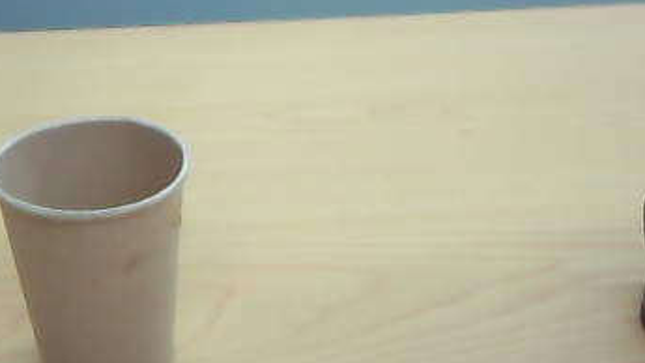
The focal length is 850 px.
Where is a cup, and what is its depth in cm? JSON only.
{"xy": [86, 188], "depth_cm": 35.1}
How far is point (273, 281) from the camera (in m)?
0.398
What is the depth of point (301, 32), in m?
0.710
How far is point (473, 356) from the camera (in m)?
0.350
